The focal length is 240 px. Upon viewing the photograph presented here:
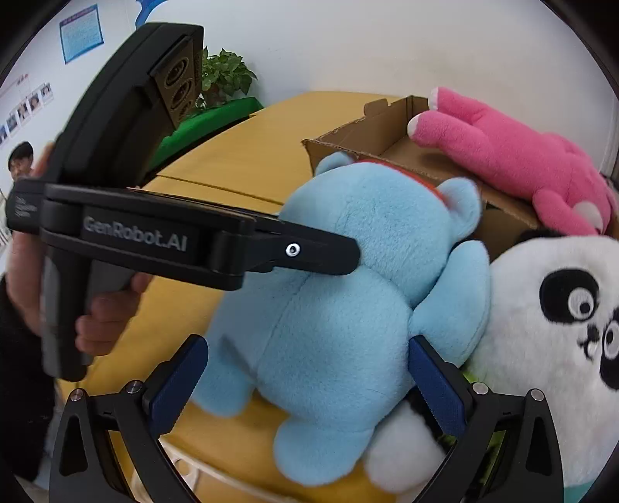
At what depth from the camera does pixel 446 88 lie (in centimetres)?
25.1

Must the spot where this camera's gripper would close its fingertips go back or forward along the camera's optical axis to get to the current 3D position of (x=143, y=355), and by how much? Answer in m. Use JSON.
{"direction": "forward", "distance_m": 0.047}

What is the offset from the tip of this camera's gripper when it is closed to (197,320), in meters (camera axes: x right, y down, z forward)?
(-0.098, 0.010, 0.064)

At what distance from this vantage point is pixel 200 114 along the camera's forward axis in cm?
95.2

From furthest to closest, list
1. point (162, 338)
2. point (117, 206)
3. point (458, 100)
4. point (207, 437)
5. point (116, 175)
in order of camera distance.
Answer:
point (458, 100) → point (162, 338) → point (207, 437) → point (116, 175) → point (117, 206)

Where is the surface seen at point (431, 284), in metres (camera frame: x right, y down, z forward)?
(0.065, 0.009, 0.112)

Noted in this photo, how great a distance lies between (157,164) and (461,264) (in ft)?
3.522

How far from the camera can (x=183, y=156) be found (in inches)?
19.60

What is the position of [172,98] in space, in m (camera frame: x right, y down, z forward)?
(-0.070, -0.089, 0.086)

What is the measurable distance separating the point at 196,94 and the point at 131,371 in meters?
0.238

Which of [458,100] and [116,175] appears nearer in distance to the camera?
[116,175]

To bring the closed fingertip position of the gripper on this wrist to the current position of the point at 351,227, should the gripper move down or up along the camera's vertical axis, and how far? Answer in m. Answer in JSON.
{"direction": "up", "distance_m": 0.056}

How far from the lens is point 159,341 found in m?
0.183

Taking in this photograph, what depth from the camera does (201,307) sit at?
0.201 m

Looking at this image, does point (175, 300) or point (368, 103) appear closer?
point (175, 300)

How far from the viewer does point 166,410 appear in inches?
2.43

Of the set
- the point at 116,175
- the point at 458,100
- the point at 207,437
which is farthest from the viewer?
the point at 458,100

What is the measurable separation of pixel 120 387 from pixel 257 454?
152 millimetres

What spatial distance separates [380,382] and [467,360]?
4.7 centimetres

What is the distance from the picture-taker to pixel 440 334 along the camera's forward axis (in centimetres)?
9.3

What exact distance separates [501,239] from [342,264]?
140 millimetres

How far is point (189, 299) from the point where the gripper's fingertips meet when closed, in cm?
13.9

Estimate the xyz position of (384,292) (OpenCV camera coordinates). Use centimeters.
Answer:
(3.5, 1.1, 10.4)

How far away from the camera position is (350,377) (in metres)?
0.093

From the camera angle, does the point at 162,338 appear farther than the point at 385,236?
Yes

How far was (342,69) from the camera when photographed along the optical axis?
702 mm

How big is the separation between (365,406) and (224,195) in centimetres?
31.8
